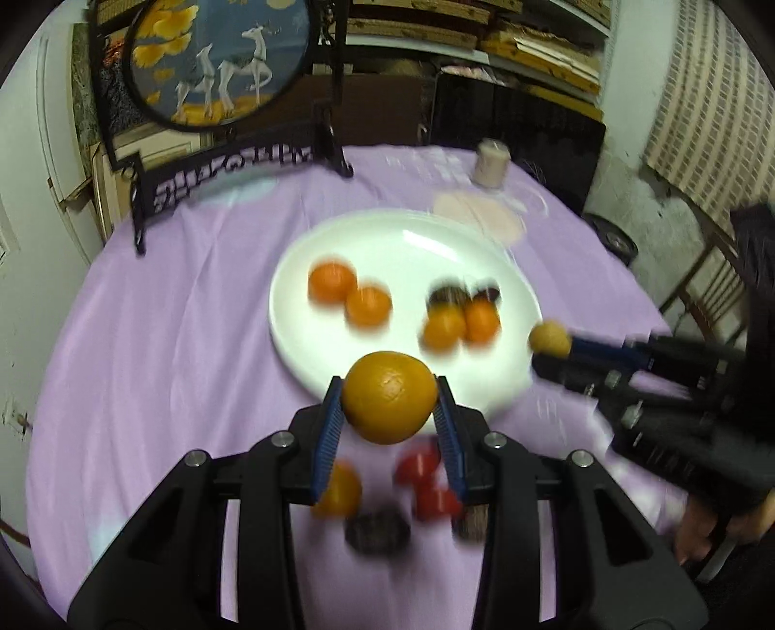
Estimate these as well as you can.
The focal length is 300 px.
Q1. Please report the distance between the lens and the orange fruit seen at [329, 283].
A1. 10.1 inches

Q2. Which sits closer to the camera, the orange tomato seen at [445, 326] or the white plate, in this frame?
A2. the orange tomato

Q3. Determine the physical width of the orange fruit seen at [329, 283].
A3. 1.7 inches

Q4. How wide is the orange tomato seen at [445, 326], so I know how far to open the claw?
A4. 1.4 inches

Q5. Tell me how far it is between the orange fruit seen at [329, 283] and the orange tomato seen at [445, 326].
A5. 4.2 inches

